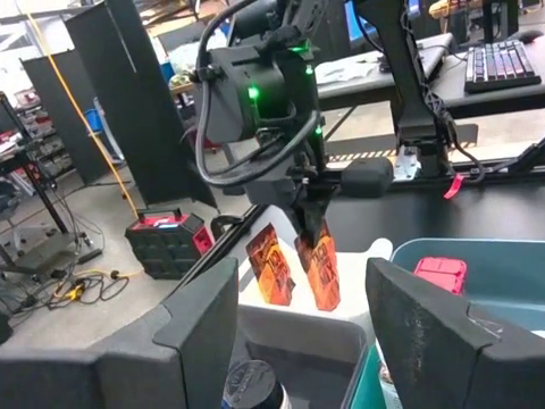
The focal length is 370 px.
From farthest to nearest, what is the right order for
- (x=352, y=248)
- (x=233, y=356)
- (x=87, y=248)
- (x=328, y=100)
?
(x=87, y=248) > (x=328, y=100) > (x=352, y=248) > (x=233, y=356)

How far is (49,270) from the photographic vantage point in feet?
9.921

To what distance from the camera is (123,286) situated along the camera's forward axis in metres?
2.459

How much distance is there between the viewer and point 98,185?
502.8cm

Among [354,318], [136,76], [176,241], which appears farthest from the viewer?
[136,76]

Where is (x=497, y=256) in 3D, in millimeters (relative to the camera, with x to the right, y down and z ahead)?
(250, 57, 407)

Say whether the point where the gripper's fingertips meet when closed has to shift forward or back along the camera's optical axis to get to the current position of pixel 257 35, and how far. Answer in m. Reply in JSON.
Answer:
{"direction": "forward", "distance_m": 0.222}

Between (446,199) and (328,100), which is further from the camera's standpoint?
(328,100)

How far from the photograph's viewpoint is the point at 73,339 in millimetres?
2107

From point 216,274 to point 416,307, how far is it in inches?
1.82

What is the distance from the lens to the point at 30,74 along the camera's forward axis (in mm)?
4399

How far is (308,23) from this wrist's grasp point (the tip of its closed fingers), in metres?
0.277

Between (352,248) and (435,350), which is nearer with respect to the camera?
(435,350)

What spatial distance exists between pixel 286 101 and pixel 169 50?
357.4 cm

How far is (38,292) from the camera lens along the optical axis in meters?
2.763

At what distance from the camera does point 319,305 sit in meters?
0.454

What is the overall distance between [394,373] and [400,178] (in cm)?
68.8

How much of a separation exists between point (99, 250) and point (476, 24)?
412.4cm

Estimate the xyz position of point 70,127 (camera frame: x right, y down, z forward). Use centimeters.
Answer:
(-259.8, -98.7, 469.6)

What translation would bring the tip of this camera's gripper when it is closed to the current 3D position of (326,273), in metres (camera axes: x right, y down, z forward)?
(0.056, 0.064, 0.340)

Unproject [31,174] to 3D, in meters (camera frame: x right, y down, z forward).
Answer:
(-2.086, -0.260, 3.138)

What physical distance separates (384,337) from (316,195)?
30.0cm

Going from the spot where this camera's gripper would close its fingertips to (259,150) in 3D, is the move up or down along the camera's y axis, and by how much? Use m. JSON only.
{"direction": "up", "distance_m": 0.071}

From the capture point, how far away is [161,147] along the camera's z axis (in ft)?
10.311

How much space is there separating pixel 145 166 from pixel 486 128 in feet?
9.358

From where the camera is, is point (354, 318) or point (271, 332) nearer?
point (354, 318)

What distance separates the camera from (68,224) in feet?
11.693
